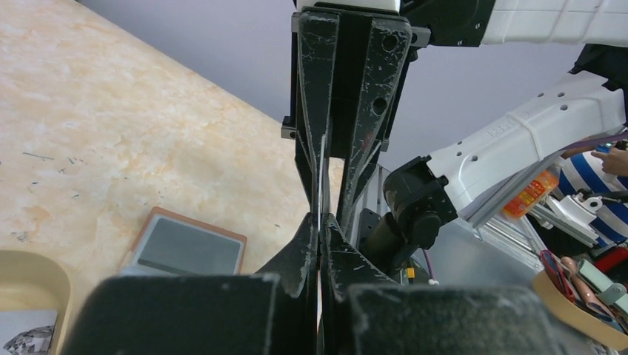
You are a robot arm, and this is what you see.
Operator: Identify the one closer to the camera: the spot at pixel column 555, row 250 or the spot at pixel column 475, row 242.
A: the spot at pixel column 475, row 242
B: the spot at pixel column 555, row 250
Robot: A
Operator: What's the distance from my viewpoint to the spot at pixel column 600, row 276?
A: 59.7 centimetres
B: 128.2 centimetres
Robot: A
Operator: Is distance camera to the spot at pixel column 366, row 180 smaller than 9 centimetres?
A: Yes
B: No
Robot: B
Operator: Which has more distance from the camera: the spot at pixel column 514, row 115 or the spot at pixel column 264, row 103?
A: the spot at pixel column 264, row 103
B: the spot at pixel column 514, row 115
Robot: A
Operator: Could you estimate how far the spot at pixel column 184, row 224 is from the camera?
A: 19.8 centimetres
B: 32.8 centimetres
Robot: B
